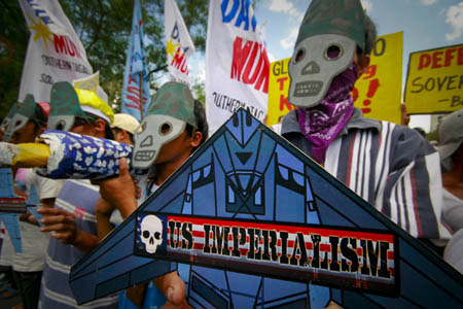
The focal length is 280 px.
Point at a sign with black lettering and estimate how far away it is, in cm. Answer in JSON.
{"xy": [274, 250], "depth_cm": 50.9}
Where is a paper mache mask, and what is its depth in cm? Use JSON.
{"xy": [163, 123], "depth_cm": 99.0}
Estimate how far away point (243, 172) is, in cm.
53.1
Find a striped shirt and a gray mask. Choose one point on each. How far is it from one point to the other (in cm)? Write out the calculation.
Striped shirt: at (384, 170), depth ≈ 74.8 cm
Gray mask: at (318, 67), depth ≈ 86.0 cm
Difference across the image ≈ 33.9 cm
Depth difference = 86.0 − 74.8 = 11.2 cm
Distance = √(difference across the image² + depth difference²) = √(33.9² + 11.2²) = 35.7 cm
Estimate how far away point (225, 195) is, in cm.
54.3
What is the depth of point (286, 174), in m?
0.50
